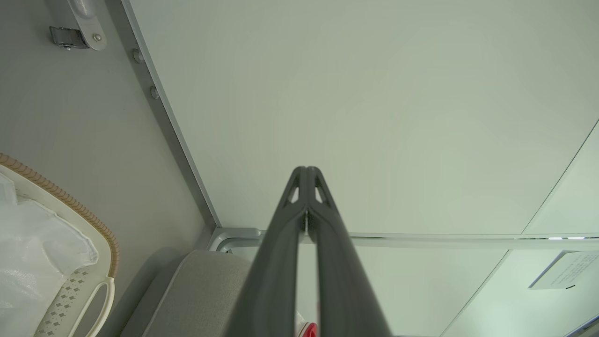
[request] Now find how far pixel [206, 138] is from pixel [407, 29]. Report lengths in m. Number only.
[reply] 0.584
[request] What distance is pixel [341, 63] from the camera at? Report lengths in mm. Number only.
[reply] 522
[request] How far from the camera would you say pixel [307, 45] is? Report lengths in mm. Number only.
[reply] 509
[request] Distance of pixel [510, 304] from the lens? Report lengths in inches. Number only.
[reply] 41.3
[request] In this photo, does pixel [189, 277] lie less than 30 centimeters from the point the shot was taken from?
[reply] No.
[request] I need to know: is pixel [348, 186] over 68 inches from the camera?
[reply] No.
